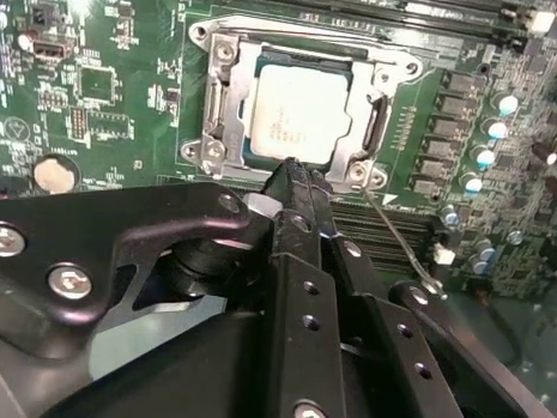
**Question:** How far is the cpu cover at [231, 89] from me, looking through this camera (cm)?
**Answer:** approximately 21 cm

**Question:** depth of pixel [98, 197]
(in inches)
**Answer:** approximately 3 in

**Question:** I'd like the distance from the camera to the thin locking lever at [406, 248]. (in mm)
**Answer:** approximately 252 mm

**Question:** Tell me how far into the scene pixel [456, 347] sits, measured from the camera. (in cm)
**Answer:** approximately 10 cm

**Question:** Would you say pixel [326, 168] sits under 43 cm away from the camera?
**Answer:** yes

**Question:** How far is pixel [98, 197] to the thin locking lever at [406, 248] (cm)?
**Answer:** approximately 19 cm

